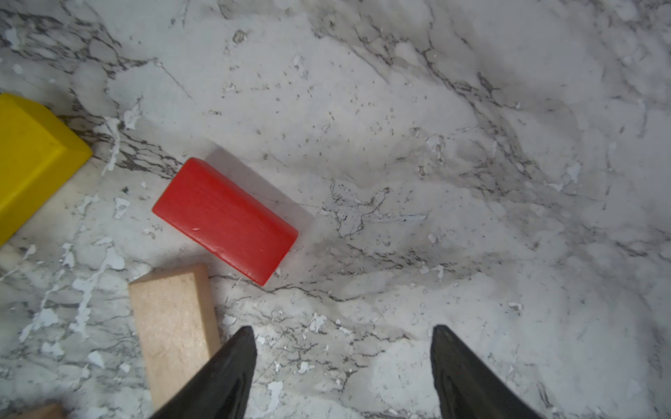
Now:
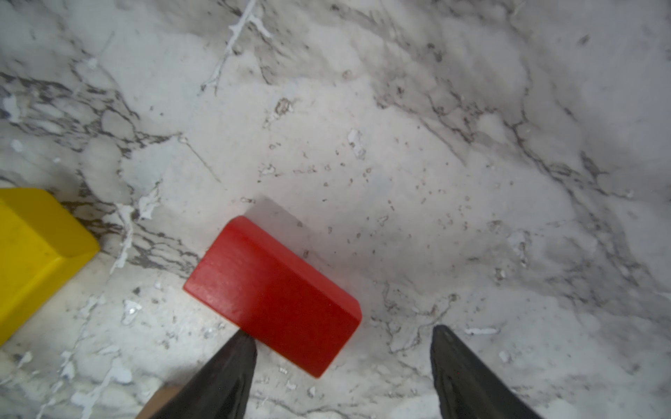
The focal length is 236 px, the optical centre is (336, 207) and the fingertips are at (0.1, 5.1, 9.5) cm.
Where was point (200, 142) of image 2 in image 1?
[172, 65]
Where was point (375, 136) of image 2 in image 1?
[314, 60]
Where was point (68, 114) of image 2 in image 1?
[60, 42]
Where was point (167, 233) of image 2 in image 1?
[149, 140]
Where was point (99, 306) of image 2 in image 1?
[93, 203]
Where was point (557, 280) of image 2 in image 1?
[468, 175]
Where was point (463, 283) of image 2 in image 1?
[394, 178]
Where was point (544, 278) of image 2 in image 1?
[458, 174]
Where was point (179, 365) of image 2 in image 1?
[164, 252]
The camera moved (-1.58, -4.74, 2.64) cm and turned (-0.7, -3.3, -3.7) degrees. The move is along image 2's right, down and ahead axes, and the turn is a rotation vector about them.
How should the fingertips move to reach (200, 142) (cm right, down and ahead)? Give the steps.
Same point in image 1: (172, 65)
Lens distortion: small
Corrected for the turn = (172, 65) rotated by (0.7, 3.3, 3.7) degrees = (199, 57)
Shift in y = 57 - 142 = -85 px
Pixels from centre = 57 - 207 = -150 px
Depth = (focal length × move down - pixels from centre × move ahead) / shift = (236 × (-4.74) - (-150) × 2.64) / (-85) = (-1118.64 - (-396)) / (-85) = -722.64 / (-85) = 8.5 cm
Right of the camera ≈ -5.0 cm
Down from the camera ≈ -2.2 cm
Offset = (right, down, depth) - fingertips = (-5.0, -2.2, 8.5) - (0.1, 5.1, 9.5) = (-5.1, -7.3, -1.0) cm
Between the fingers? no
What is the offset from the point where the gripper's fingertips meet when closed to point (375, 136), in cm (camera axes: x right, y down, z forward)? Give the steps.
Same point in image 1: (314, 60)
Lens distortion: small, but non-square pixels can throw off triangulation
Depth by eye ≈ 9.8 cm
Right of the camera ≈ 1.6 cm
Down from the camera ≈ -2.8 cm
Offset = (right, down, depth) - fingertips = (1.6, -2.8, 9.8) - (0.1, 5.1, 9.5) = (1.5, -7.9, 0.3) cm
Between the fingers? no
